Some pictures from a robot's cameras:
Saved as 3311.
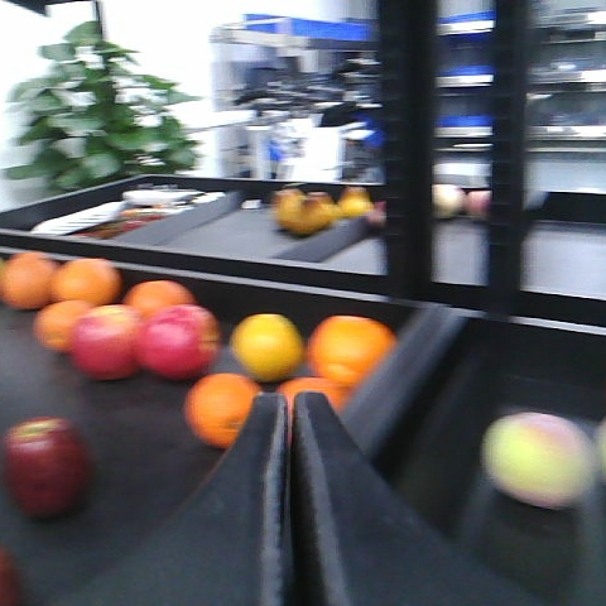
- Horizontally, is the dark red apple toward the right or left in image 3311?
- left
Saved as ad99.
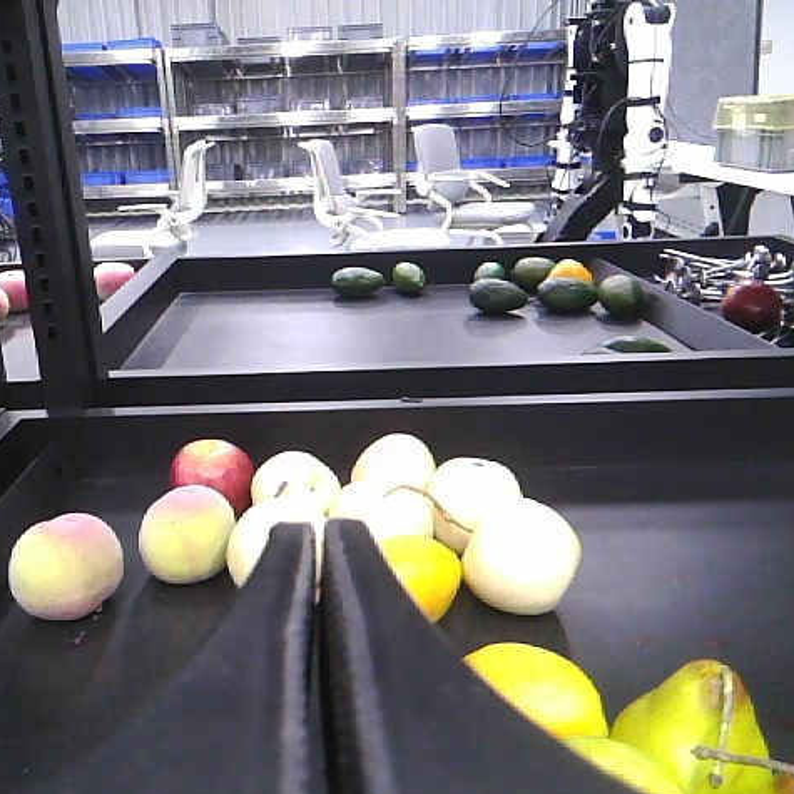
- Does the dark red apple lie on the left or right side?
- right
